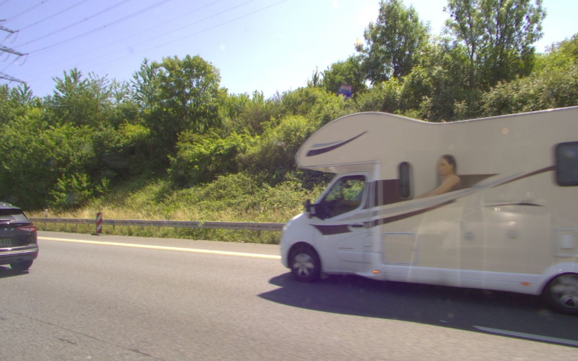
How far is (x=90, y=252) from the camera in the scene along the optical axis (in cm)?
1226

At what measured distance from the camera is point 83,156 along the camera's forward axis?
1294 inches

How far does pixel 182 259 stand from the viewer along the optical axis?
10.3 metres

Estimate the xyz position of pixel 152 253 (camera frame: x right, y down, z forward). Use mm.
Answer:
(-4236, 2204, 11653)

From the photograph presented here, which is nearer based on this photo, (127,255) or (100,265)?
(100,265)

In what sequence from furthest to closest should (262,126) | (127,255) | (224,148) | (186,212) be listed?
(262,126) > (224,148) > (186,212) > (127,255)

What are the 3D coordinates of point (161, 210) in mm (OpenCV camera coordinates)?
(-7724, 1792, 22899)

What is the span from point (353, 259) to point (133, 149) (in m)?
31.0

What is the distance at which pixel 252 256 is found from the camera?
1089 centimetres

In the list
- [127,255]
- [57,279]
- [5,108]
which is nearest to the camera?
[57,279]

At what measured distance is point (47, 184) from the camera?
31573 millimetres

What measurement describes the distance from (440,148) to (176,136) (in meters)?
28.6

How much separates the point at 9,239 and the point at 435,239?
865 centimetres

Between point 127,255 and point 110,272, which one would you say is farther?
point 127,255

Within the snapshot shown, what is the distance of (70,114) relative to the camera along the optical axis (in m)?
37.6

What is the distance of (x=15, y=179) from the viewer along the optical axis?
112ft

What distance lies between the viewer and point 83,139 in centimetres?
3296

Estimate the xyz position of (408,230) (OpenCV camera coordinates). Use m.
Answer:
(1.96, 0.79, 5.85)

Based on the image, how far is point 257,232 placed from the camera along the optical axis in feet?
52.4

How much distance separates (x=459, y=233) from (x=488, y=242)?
0.42m

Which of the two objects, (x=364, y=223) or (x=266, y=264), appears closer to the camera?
(x=364, y=223)

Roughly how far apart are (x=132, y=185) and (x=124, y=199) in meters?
1.59

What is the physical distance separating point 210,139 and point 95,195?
1156 cm
